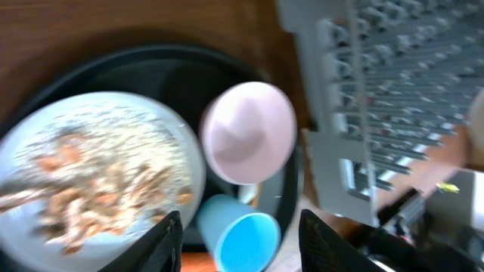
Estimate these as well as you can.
1. How deep is the small light-blue cup @ <231, 223> relative to the fingertips, in the gripper's pointing direction (meters)? Tell me briefly.
About 0.113 meters along the axis.
2. Which way should you move, and how far in each direction, so you point directly at the small light-blue cup @ <231, 223> (meters)? Tell me briefly.
It needs 0.011 meters left and 0.115 meters down.
3. How long is a straight line from the fingertips to the round tray @ <180, 74> (meters)? Tell me briefly.
It measures 0.221 meters.
4. What is the remaining forward travel for the fingers to reach the bowl @ <247, 128> (meters)? Tell me briefly.
The bowl @ <247, 128> is 0.232 meters ahead.
5. how much left or right till im lined up with the bowl @ <247, 128>
Measure in meters. Tell me briefly.
0.007 meters right, roughly.
